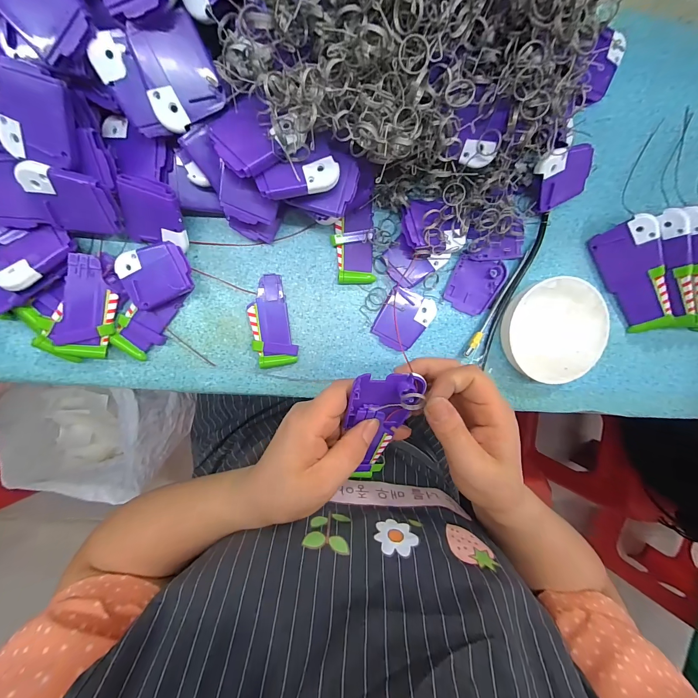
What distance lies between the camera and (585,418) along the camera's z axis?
111.0 centimetres

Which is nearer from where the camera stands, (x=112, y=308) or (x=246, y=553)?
(x=246, y=553)

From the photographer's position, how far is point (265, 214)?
0.272m

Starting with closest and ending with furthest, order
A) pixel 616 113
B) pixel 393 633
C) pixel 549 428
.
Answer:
pixel 393 633, pixel 616 113, pixel 549 428

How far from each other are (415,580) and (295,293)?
0.855 feet

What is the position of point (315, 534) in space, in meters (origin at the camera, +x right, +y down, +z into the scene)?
(-0.026, 0.143, 0.245)

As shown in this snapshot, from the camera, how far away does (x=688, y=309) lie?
1.062 feet

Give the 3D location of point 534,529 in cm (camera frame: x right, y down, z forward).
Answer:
(15.6, 15.2, 26.6)

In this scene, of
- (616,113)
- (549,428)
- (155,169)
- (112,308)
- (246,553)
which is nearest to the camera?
(246,553)

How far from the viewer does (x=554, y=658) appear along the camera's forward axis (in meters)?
0.199

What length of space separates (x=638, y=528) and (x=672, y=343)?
4.404 ft

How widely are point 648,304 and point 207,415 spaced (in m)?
0.575

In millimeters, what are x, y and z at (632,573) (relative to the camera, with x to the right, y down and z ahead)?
(849, 671, 947)

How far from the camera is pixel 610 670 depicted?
22.3 centimetres

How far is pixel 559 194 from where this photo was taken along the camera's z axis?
12.20 inches

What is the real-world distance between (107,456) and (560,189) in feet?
3.198

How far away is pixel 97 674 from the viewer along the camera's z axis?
0.577 ft

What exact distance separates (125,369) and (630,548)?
180.5 cm

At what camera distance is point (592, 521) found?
1.073 meters

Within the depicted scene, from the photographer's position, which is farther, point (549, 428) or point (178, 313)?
point (549, 428)

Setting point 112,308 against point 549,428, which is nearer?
point 112,308

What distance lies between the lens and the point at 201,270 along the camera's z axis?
1.011ft

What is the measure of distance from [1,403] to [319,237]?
0.767 m
